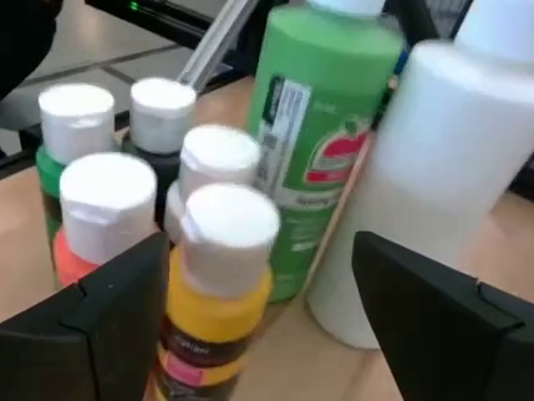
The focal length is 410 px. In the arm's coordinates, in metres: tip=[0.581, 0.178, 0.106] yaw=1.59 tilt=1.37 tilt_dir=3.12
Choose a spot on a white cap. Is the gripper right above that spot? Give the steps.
White cap: pixel (218, 279)
Spot straight below the gripper: (260, 248)
Offset right in the picture: about -0.010 m
Offset up in the picture: about -0.006 m
Picture right, in the arm's axes = (cos(yaw), sin(yaw)) = (cos(1.59), sin(1.59)) = (-0.019, 1.000)
Picture up, in the arm's axes = (-sin(yaw), cos(yaw)) = (-1.000, -0.019)
Move = offset right * picture right + offset up * picture up = -0.010 * (-0.019, 1.000) + (-0.006) * (-1.000, -0.019) = (0.006, -0.010) m
Target = tip + move = (0.581, 0.178) + (0.006, -0.010) = (0.587, 0.168) m
Length of the move = sqrt(0.006^2 + (-0.010)^2) = 0.012 m
Lined up (within 0.02 m)? 0.012 < 0.02, so yes
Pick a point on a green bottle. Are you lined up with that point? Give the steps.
Green bottle: pixel (326, 127)
Spot straight below the gripper: (260, 248)
Offset right in the picture: about 0.025 m
Offset up in the picture: about 0.050 m
Picture right, in the arm's axes = (cos(yaw), sin(yaw)) = (cos(1.59), sin(1.59)) = (-0.019, 1.000)
Picture up, in the arm's axes = (-sin(yaw), cos(yaw)) = (-1.000, -0.019)
Move = offset right * picture right + offset up * picture up = 0.025 * (-0.019, 1.000) + 0.050 * (-1.000, -0.019) = (-0.050, 0.024) m
Target = tip + move = (0.581, 0.178) + (-0.050, 0.024) = (0.531, 0.202) m
Length of the move = sqrt((-0.050)^2 + 0.024^2) = 0.055 m
Lined up (within 0.02 m)? 0.055 >= 0.02, so no
